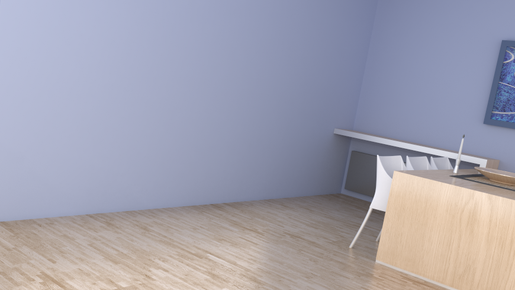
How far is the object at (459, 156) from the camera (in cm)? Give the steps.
Edge pixels: (464, 135), (455, 173)
True span ≈ 33.7 cm
Span in the image = sqrt((464 - 455)^2 + (173 - 135)^2) = 39 px
Focal length ≈ 520 px
Distance from the camera = focal length * true span / span in the image = 520 * 33.7 / 39 = 449.3 cm
